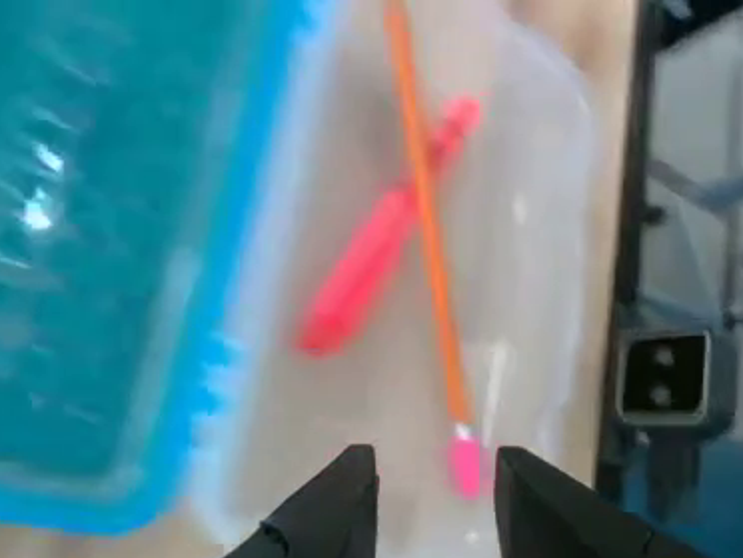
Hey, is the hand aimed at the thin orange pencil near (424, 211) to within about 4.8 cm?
yep
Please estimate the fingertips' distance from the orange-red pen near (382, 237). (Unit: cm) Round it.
~17 cm
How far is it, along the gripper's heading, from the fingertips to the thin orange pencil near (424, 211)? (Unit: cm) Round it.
~18 cm
